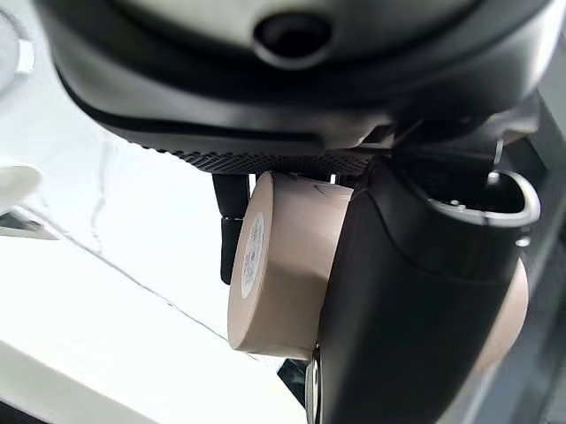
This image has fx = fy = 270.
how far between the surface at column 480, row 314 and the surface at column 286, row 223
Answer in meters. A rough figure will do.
0.05 m
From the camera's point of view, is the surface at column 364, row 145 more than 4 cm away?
yes
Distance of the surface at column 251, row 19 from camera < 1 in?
no
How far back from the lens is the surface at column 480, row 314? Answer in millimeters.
53 mm
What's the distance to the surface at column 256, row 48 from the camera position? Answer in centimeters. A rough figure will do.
4 cm
